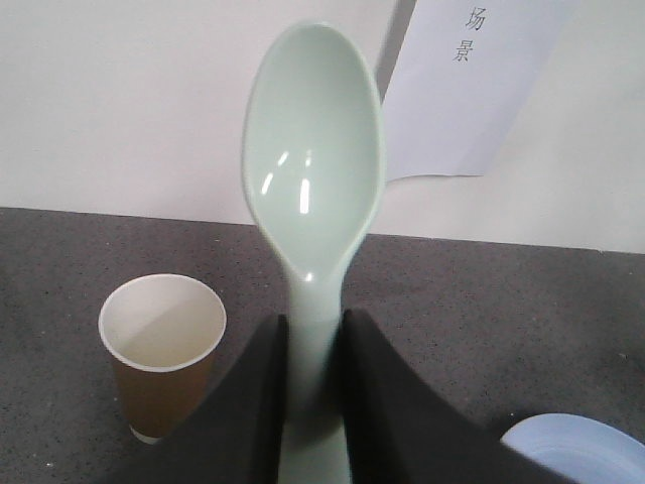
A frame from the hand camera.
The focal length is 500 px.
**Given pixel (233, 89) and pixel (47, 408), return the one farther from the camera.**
Pixel (233, 89)

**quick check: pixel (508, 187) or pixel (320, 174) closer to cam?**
Pixel (320, 174)

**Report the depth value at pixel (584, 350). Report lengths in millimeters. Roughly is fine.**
Approximately 590mm

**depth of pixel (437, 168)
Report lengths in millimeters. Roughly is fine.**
Approximately 608mm

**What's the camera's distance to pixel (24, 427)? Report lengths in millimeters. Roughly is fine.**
Approximately 415mm

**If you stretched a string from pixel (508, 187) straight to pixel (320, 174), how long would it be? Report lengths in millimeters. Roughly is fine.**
Approximately 584mm

